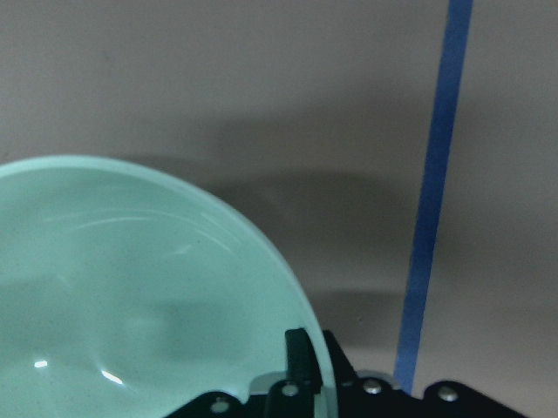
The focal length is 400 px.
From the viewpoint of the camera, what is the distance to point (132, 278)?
17.1cm

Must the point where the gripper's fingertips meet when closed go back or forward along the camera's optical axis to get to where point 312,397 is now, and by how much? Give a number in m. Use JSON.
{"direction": "back", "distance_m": 0.050}

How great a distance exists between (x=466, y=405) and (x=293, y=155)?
0.11m

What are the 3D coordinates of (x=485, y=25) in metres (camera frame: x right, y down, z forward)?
(0.083, -0.075, 0.163)

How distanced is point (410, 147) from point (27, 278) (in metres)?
0.17

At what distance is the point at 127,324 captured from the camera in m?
0.17

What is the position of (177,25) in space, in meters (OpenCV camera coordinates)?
(-0.043, -0.077, 0.167)

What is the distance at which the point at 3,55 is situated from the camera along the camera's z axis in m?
0.17

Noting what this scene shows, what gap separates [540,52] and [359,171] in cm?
8.7

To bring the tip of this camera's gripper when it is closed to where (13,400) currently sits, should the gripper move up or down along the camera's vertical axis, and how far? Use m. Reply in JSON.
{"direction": "down", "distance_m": 0.022}

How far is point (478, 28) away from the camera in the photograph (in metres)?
0.16

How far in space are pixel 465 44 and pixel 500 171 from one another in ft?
0.18

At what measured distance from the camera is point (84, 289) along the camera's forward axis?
0.561ft

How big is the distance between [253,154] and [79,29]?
0.292 feet

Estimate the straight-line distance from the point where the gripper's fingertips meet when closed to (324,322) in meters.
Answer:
0.02

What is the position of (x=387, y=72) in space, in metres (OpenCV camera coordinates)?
(0.044, -0.057, 0.167)

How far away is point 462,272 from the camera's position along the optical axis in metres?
0.18

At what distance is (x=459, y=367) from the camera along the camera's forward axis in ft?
0.60

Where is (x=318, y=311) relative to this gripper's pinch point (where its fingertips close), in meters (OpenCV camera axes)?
(0.004, -0.012, 0.022)

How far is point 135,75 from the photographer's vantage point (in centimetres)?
17.0

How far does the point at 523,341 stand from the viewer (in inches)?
7.10

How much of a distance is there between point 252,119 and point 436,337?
0.13 m
